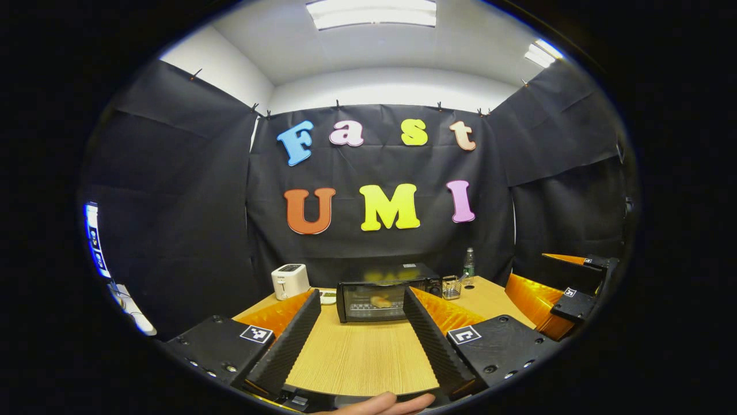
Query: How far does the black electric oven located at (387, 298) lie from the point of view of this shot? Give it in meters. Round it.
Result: about 0.50 m
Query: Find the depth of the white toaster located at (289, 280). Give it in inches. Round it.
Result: about 25 in
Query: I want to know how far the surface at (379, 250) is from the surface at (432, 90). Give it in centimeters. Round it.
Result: about 160 cm
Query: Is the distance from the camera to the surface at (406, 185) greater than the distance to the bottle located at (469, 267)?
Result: yes
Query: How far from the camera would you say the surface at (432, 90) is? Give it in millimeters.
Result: about 1241 mm
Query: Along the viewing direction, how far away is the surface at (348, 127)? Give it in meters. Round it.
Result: about 1.10 m
